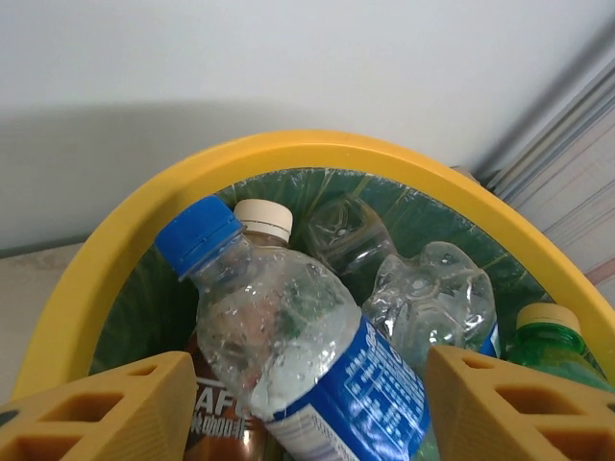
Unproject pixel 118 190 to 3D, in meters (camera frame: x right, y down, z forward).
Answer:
(-0.220, -0.045, 0.443)

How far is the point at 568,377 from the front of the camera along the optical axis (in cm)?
16.9

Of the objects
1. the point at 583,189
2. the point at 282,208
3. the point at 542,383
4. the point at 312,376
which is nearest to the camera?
the point at 542,383

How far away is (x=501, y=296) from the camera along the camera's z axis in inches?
9.10

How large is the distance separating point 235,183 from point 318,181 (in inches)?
2.27

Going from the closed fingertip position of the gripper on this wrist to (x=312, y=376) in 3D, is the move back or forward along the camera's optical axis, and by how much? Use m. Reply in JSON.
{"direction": "forward", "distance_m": 0.025}

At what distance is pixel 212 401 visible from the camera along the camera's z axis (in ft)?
0.479

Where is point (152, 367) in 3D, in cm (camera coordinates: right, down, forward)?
(-3.4, 3.1, 8.3)

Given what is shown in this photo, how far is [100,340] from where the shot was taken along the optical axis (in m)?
0.132

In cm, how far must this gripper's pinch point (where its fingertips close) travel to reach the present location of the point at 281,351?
2.9

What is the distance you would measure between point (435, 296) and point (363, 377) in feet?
0.185

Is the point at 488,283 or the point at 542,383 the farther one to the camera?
the point at 488,283

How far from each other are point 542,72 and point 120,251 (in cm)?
76.6

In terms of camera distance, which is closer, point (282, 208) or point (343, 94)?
point (282, 208)

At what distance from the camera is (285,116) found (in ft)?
1.534

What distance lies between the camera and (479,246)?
0.234 m

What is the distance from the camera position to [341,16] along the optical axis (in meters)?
0.387

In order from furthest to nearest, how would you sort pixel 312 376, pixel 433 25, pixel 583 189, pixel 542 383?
pixel 583 189
pixel 433 25
pixel 312 376
pixel 542 383

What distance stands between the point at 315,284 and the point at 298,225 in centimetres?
11.3

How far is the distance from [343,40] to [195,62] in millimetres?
165

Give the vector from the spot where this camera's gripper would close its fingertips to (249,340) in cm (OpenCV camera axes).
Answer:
(-1.9, 0.3, 3.2)

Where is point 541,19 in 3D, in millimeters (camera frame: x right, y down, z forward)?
(344, -301, 536)

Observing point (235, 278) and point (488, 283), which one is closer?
point (235, 278)

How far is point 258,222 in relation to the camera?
0.632ft

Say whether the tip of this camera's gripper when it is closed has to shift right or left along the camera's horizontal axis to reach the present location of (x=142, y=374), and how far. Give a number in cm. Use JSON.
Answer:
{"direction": "left", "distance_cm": 3.6}

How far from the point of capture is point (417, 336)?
0.518ft
